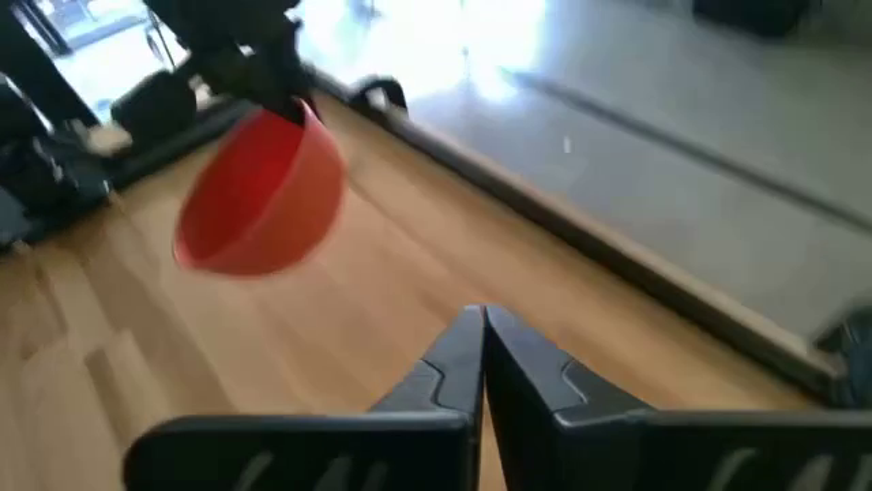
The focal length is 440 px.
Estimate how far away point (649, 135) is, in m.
1.864
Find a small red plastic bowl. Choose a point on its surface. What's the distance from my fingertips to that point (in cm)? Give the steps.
Where the fingertips would meet: at (485, 320), depth: about 10.9 cm
Small red plastic bowl: at (279, 224), depth: about 28.4 cm
Ahead = object depth - fingertip depth = 28.4 - 10.9 = 17.5 cm
Right of the fingertips: about -11.6 cm
Down from the fingertips: about -3.2 cm
Distance = sqrt(ahead^2 + right^2 + down^2) = sqrt(17.5^2 + (-11.6)^2 + (-3.2)^2) = 21.2 cm
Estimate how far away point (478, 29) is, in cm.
269.1
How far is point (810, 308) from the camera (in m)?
1.291
